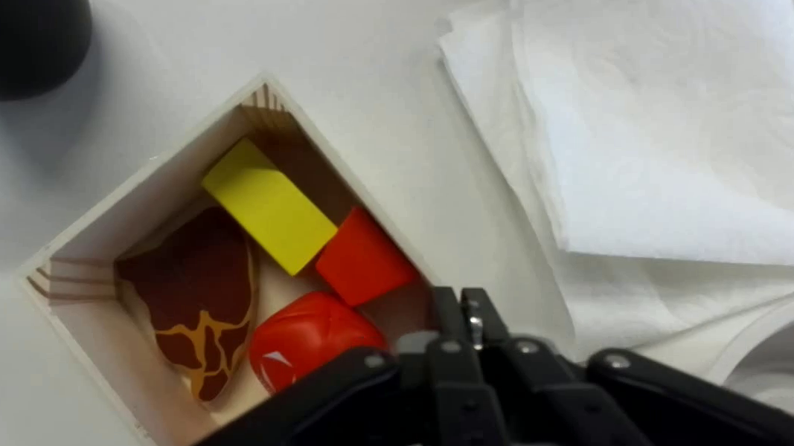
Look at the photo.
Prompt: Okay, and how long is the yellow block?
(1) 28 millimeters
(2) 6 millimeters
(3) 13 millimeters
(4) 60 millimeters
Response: (4) 60 millimeters

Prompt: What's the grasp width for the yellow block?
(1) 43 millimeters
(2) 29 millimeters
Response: (2) 29 millimeters

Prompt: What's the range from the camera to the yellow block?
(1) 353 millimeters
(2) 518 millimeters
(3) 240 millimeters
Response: (3) 240 millimeters

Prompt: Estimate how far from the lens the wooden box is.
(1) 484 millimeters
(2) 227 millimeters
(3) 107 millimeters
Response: (2) 227 millimeters

